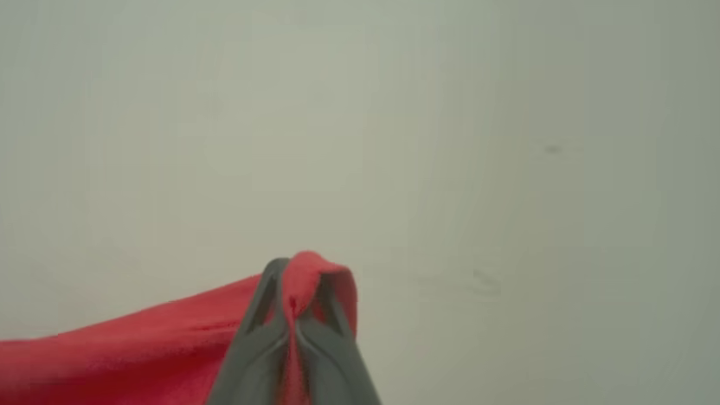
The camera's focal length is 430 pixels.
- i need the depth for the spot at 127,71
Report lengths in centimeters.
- It's about 38.8 centimeters away.
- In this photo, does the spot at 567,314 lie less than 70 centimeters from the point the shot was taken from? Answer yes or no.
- Yes
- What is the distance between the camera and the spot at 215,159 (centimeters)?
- Close to 35.0 centimeters.
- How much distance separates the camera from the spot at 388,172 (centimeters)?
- I'd estimate 34.2 centimeters.
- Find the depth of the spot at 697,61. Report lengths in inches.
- Depth: 16.4 inches.
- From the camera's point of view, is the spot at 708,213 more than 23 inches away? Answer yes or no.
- No
